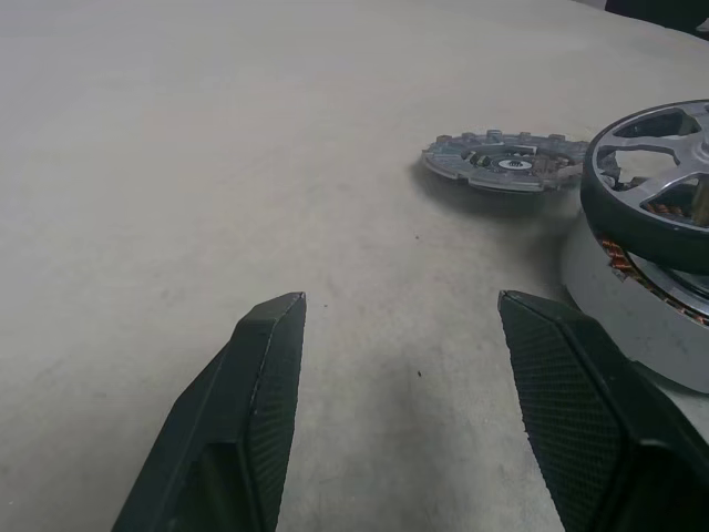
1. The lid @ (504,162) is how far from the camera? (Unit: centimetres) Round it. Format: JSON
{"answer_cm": 21}
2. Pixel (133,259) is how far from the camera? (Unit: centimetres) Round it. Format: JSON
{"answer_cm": 16}
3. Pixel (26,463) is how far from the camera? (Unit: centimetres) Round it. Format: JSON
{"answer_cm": 11}
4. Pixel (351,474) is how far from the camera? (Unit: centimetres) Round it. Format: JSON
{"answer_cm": 11}
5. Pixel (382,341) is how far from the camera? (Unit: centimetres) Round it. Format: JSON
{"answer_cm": 14}
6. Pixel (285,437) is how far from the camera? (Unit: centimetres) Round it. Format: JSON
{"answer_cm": 9}
